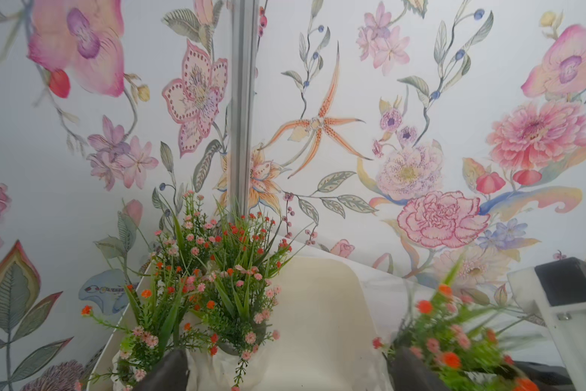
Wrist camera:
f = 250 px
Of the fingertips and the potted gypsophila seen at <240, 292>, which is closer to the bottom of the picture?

the fingertips

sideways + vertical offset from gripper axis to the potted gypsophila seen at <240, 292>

0.063 metres left; 0.128 metres down

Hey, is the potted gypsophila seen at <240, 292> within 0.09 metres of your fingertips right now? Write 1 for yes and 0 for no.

0

